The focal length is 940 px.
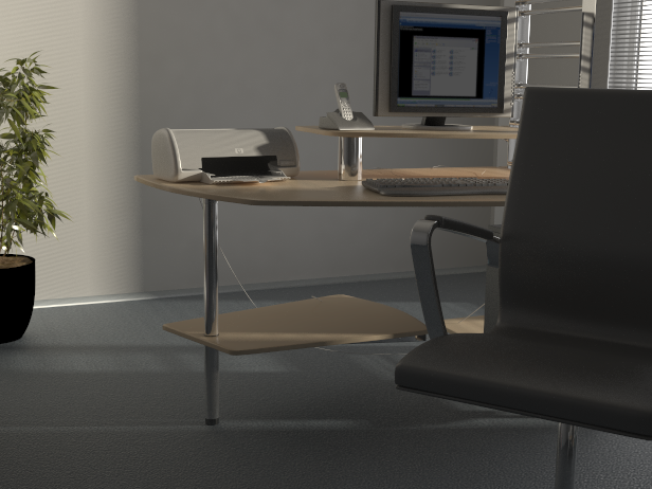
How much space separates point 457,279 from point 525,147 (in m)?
2.92

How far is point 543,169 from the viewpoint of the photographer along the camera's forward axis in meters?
2.10

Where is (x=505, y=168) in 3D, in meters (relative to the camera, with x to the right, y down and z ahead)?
(0.68, -0.29, 3.52)

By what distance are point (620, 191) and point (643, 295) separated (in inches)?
9.1

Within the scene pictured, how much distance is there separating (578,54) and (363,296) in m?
1.83

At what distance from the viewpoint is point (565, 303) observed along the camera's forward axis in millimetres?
2074

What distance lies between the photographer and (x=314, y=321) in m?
3.03

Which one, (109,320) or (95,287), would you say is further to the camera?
(95,287)

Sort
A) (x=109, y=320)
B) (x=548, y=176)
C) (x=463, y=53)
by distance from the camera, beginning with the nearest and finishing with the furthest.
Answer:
(x=548, y=176) → (x=463, y=53) → (x=109, y=320)

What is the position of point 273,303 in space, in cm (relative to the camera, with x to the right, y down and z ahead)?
(-25, 28, 445)

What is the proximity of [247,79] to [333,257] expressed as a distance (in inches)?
40.0

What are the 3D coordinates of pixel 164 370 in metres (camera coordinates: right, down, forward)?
(-0.58, 0.46, 3.42)

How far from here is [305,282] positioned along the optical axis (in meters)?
4.82

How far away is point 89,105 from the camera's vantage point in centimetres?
428

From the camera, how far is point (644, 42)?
410cm

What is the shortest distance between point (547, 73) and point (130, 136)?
2.07 metres

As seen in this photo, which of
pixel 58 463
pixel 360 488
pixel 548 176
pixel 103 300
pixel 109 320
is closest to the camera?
pixel 548 176

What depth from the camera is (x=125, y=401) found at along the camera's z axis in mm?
3102

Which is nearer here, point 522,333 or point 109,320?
point 522,333

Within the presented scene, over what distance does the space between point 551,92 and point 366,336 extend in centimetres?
105

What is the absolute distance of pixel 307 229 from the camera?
4.80 m

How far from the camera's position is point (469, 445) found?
9.01 ft

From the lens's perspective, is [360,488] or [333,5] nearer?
[360,488]
